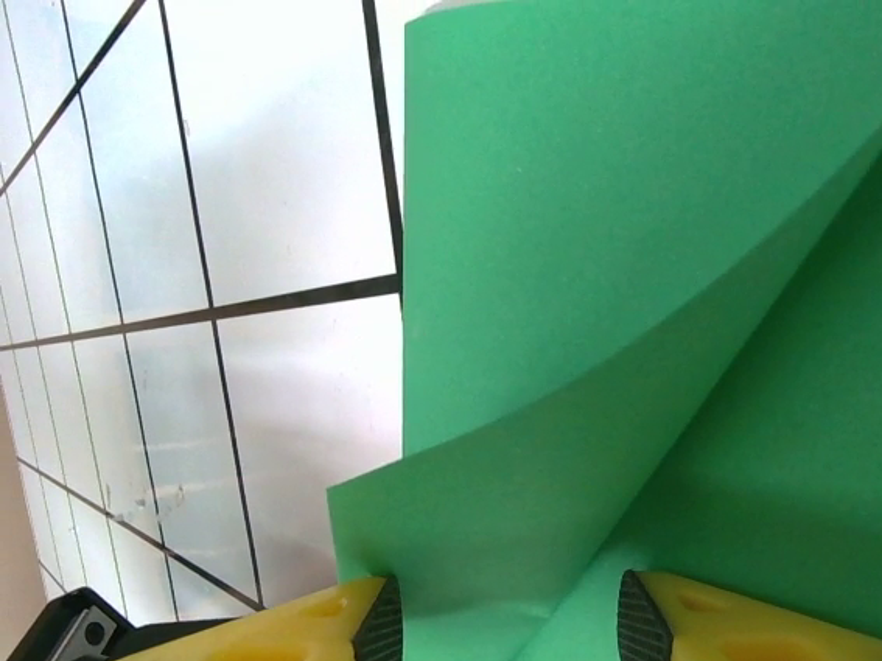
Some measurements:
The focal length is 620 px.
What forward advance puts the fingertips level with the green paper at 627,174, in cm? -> 2.1
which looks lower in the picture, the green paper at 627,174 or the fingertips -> the fingertips
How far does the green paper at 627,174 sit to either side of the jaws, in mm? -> right 16
